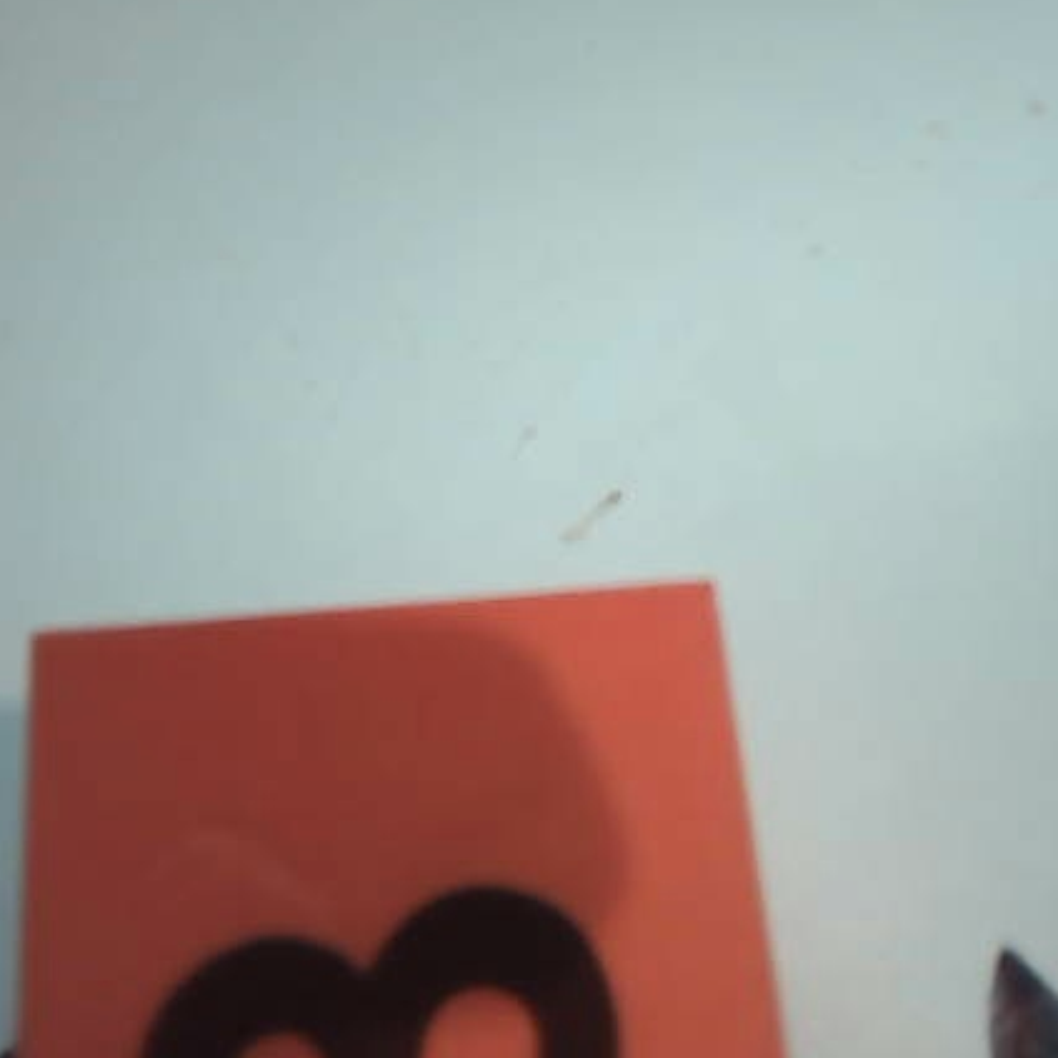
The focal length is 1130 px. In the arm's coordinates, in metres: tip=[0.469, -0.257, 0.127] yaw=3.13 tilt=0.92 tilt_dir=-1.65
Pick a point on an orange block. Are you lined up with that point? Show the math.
Orange block: at (398, 871)
Going straight down, the gripper lands at: (568, 998)
Offset right in the picture ~ -0.012 m
Offset up in the picture ~ 0.007 m
Picture right, in the arm's axes = (cos(yaw), sin(yaw)) = (cos(3.13), sin(3.13)) = (-1.000, 0.012)
Picture up, in the arm's axes = (-sin(yaw), cos(yaw)) = (-0.012, -1.000)
Move = offset right * picture right + offset up * picture up = -0.012 * (-1.000, 0.012) + 0.007 * (-0.012, -1.000) = (0.012, -0.007) m
New position = tip + move = (0.469, -0.257) + (0.012, -0.007) = (0.481, -0.264) m
Distance to move = sqrt(0.012**2 + (-0.007)**2) = 0.014 m
Lined up (within 0.02 m)? 0.014 < 0.02, so yes
